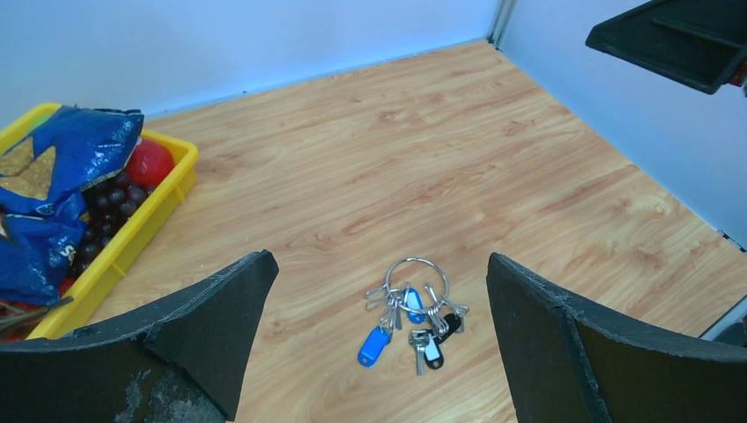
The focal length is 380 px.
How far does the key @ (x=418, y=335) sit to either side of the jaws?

5 centimetres to the right

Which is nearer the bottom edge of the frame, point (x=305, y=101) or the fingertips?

the fingertips

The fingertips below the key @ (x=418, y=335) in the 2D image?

no

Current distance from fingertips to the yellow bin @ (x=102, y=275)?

42 centimetres

